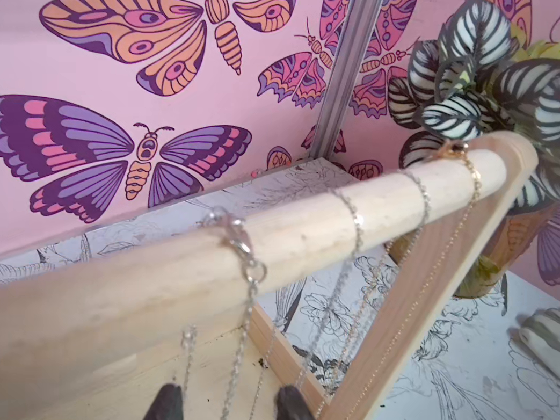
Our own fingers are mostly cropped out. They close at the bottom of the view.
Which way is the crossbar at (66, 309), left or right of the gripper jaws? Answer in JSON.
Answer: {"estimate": "left"}
